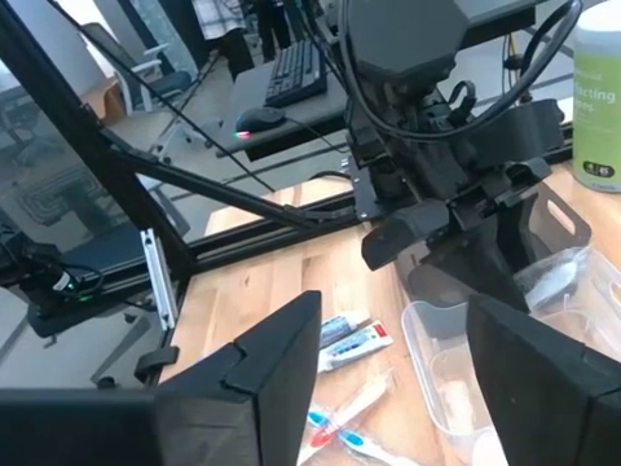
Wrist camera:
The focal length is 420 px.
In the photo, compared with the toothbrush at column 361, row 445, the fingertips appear higher.
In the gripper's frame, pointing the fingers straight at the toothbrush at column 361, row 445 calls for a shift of 1.4 centimeters left and 25.6 centimeters down.
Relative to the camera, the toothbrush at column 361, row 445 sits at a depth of 37.5 centimeters.
